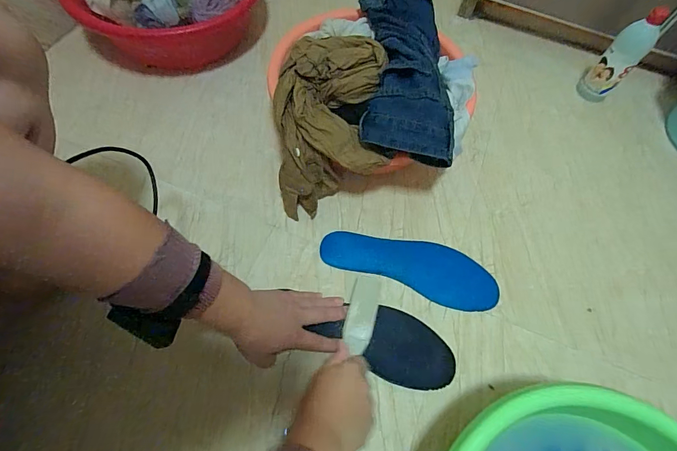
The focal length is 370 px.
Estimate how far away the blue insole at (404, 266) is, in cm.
59.6
